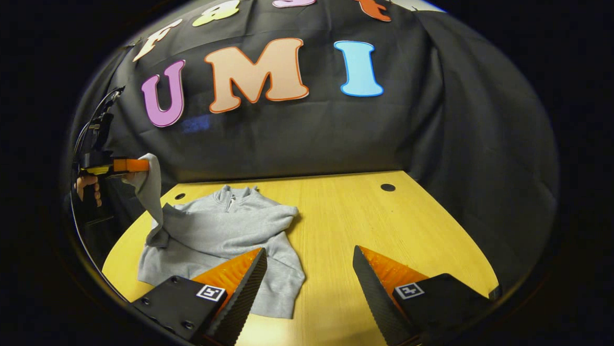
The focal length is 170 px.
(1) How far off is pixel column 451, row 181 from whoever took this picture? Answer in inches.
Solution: 23.4 inches
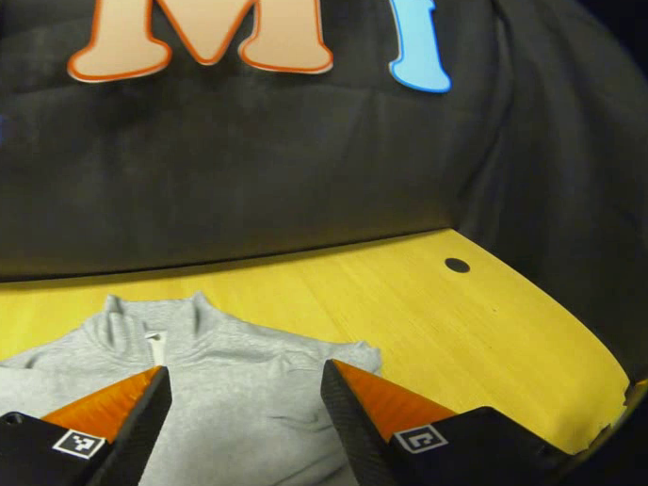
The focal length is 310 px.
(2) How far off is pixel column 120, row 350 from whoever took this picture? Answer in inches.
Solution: 9.3 inches
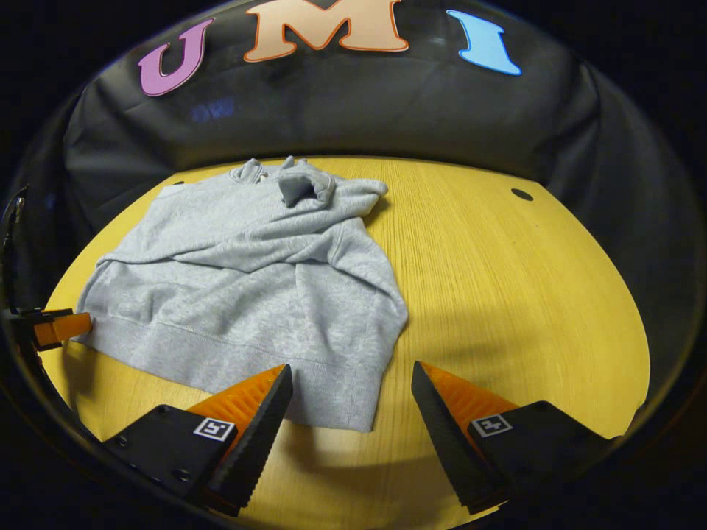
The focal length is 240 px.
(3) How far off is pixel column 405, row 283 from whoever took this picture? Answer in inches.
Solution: 8.7 inches
